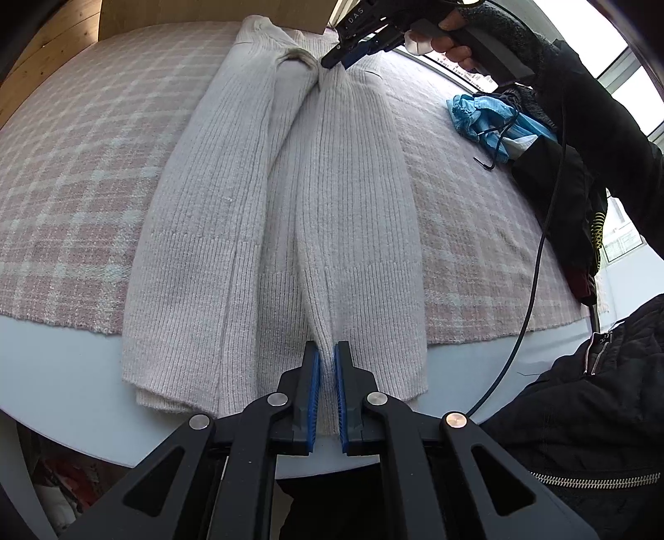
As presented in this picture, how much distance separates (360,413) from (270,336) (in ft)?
0.19

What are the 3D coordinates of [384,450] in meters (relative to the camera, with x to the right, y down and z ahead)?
(0.017, 0.050, 0.062)

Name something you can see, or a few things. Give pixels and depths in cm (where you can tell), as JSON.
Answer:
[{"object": "pink plaid blanket", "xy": [75, 174]}, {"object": "cream ribbed sweater", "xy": [257, 207], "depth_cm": 11.7}]

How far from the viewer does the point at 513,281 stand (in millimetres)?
212

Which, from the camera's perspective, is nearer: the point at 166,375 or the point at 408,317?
the point at 166,375

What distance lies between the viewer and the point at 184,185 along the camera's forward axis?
0.347ft

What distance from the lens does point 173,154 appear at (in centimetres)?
11.5

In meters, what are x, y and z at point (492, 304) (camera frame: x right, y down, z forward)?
(0.143, 0.020, 0.187)

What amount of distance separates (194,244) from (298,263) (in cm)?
5.1

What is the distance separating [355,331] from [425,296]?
0.07 metres

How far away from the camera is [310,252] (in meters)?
0.12

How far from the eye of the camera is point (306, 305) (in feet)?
0.39

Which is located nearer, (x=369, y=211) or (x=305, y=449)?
(x=305, y=449)

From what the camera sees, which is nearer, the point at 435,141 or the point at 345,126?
the point at 345,126

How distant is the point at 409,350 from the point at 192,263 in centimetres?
11.5

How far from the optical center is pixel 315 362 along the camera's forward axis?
100mm

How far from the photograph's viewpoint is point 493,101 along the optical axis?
0.28 m

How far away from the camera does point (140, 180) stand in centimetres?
12.0
